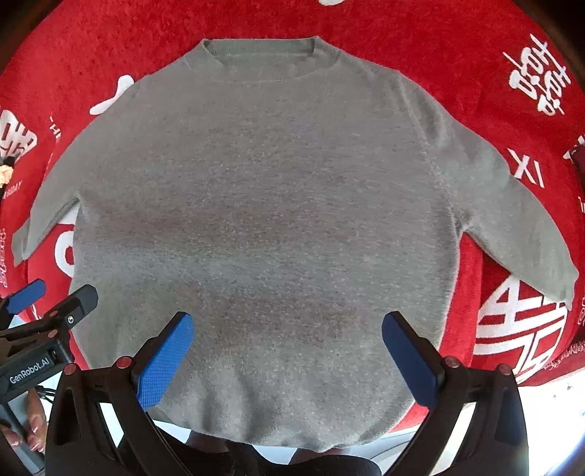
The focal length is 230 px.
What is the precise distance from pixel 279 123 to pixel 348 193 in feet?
0.29

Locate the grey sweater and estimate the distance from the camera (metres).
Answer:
[263, 205], 0.169 metres

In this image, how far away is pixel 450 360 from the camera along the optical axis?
2.48 inches

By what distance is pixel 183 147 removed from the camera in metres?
0.18

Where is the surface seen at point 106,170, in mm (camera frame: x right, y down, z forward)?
(-208, -88, 183)

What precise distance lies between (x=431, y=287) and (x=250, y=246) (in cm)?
15.6

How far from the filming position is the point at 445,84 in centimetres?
18.2

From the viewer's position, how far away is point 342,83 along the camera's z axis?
0.19 meters

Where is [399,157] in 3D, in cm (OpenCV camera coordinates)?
(10.0, -8.2, 17.5)

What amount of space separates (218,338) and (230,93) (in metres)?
0.23

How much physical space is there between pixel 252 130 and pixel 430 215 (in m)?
0.17

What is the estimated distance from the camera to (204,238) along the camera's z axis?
0.17 m

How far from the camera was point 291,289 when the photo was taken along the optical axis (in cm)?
16.3

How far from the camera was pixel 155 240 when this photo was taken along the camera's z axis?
16.7 centimetres

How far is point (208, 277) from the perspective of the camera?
164mm
